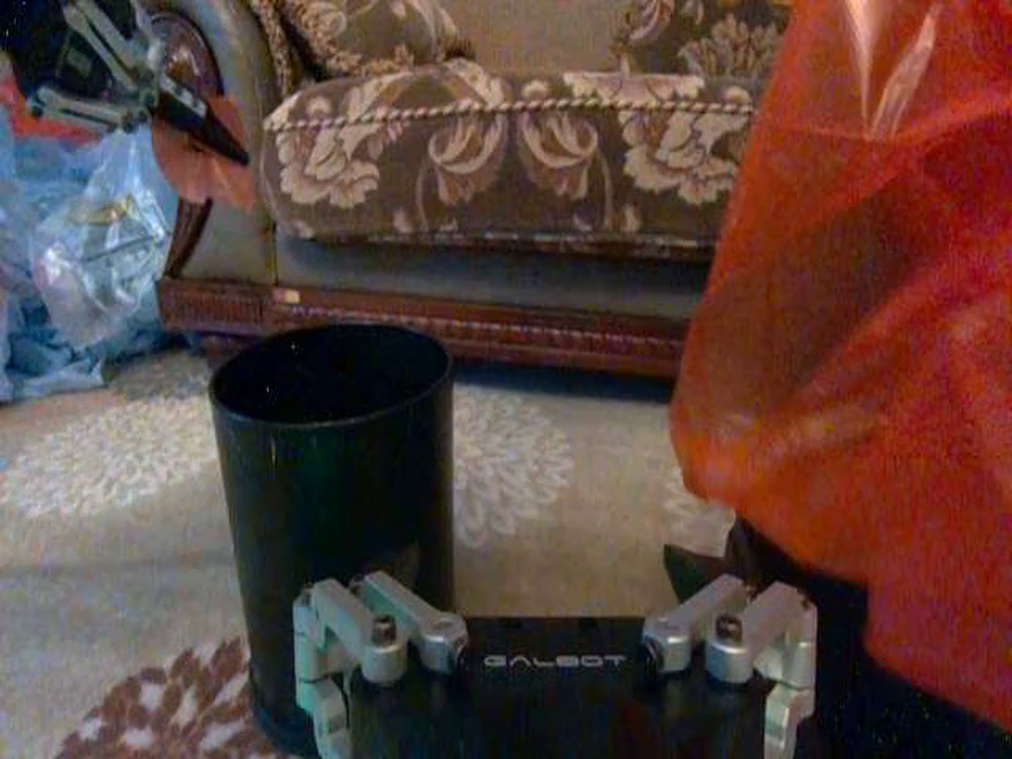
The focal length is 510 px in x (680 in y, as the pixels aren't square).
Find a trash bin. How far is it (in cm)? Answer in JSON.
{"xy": [373, 430], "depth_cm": 41.1}
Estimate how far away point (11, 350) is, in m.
1.01
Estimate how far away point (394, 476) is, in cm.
43.4
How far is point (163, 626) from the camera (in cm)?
59.6
